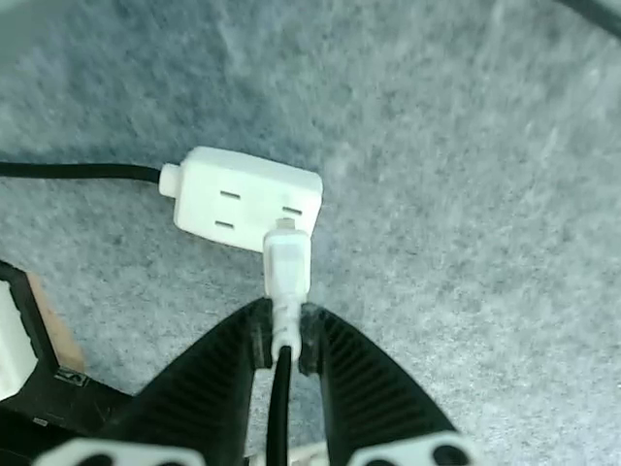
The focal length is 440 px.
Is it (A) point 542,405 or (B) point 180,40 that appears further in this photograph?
(A) point 542,405

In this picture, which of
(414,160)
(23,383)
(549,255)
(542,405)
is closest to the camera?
(414,160)

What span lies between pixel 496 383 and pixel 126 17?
22.5cm

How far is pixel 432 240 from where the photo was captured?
18.0 centimetres

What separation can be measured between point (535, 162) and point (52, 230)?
188mm

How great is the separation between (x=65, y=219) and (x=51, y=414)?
11.4cm

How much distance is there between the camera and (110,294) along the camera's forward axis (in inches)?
7.52

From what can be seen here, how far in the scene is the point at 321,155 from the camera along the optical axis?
0.527 feet

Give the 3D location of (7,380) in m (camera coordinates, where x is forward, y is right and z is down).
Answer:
(0.192, -0.138, 0.064)

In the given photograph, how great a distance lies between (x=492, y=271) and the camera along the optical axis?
18.8cm

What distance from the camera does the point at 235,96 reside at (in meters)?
0.150

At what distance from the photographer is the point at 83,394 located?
0.716ft

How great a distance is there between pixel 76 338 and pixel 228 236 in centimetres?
10.5

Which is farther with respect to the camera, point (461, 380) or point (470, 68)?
point (461, 380)

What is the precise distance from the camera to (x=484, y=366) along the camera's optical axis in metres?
0.217

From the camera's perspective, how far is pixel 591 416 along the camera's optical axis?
0.239 metres

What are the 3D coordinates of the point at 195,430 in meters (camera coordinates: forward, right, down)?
(0.082, -0.023, 0.037)
